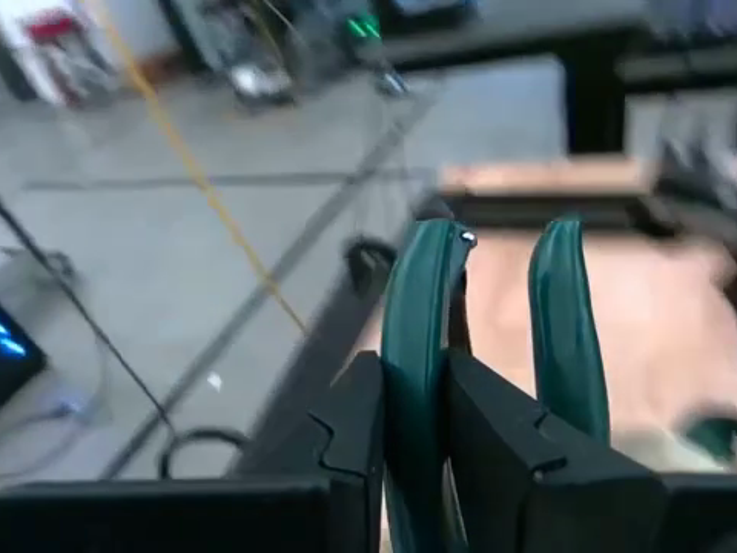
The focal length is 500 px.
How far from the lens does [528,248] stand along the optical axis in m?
0.565

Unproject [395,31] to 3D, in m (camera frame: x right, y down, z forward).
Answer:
(0.048, -0.441, 0.897)

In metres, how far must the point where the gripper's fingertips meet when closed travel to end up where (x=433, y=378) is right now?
0.018

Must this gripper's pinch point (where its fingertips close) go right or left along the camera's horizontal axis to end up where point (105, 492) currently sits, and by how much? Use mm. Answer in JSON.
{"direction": "left", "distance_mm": 27}

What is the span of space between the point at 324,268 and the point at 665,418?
1.913 metres

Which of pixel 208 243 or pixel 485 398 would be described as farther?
pixel 208 243

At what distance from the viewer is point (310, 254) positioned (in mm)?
2350

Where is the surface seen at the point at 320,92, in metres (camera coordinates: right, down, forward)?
(-0.426, -1.604, 4.347)

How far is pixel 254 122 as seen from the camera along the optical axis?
4.183m

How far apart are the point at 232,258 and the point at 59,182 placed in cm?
266.2

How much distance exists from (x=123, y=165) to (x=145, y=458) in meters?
3.247

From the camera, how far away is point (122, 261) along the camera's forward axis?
2.760m

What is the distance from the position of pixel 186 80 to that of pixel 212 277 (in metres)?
3.817

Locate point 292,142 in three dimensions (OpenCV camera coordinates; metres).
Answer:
(-0.552, -0.972, 3.595)

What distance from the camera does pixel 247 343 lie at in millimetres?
1924

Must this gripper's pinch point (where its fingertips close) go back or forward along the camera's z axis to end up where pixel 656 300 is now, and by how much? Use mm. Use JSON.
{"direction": "forward", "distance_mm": 349}

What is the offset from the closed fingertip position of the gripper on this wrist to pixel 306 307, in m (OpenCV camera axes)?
(-0.263, 0.108, 1.921)

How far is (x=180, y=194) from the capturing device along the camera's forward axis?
10.865ft

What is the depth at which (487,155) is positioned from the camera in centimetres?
264.7

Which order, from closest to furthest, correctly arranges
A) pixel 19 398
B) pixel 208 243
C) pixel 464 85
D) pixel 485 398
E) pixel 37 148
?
pixel 485 398 < pixel 19 398 < pixel 208 243 < pixel 464 85 < pixel 37 148

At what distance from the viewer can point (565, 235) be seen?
0.110 meters

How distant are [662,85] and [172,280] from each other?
2.233m

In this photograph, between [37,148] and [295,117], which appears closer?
[295,117]

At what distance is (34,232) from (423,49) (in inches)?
139.14

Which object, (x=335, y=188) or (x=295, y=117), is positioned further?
(x=295, y=117)

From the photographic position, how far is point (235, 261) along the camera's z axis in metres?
2.449

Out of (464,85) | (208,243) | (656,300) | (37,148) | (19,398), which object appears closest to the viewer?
(656,300)
